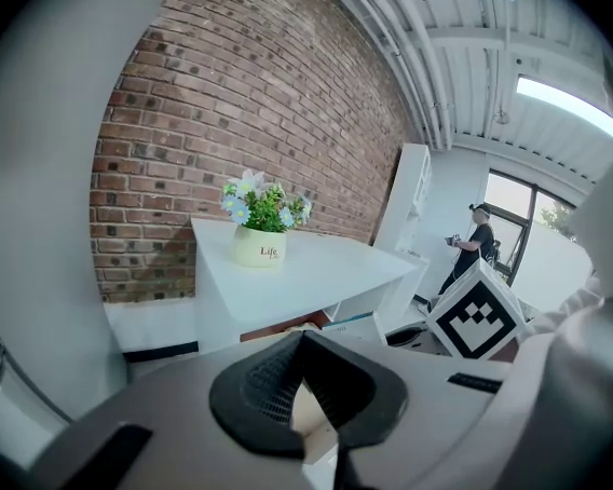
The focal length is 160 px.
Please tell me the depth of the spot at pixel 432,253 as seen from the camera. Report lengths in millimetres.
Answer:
2287
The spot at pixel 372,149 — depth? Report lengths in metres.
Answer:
1.255
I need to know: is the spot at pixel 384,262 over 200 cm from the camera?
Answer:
No
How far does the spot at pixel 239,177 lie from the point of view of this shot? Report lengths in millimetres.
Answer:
655
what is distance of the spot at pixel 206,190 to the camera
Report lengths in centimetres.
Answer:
58.1
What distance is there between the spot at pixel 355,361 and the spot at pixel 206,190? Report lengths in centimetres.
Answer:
72.6
